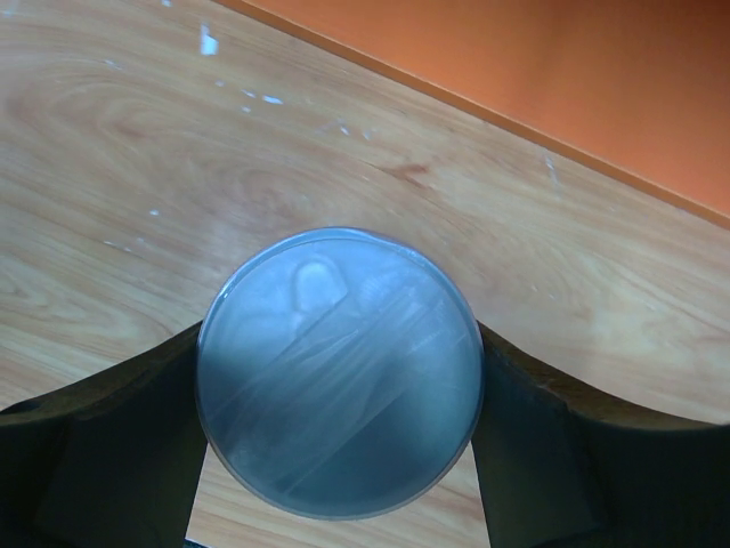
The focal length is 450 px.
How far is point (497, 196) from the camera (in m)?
0.217
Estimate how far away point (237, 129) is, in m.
0.214
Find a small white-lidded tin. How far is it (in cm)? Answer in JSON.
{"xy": [340, 376], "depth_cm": 10.5}
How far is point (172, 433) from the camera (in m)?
0.105
